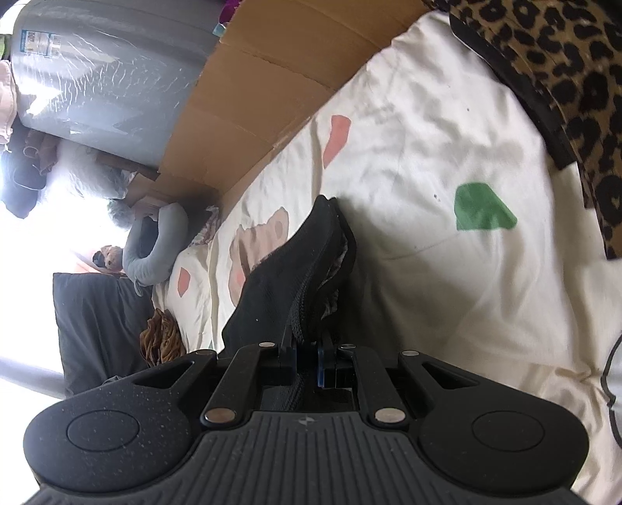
### Can you tell how far the spot at pixel (128, 310) is from the camera, in centimetres? Return JSON.
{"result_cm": 79.8}

### What is the distance between the camera and the spot at pixel (437, 46), in centimetres? Return JSON.
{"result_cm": 22.1}

### Distance, the spot at pixel (121, 338) to the spot at pixel (209, 114), in centimetres? Return JSON.
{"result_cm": 71.9}

### How big is the depth gap between the spot at pixel (238, 213) and the spot at pixel (486, 121), in centimetres? Return JSON.
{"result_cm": 41.7}

### Depth estimate for the spot at pixel (447, 204), please. I need it in centimetres. Return JSON.
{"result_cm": 20.6}

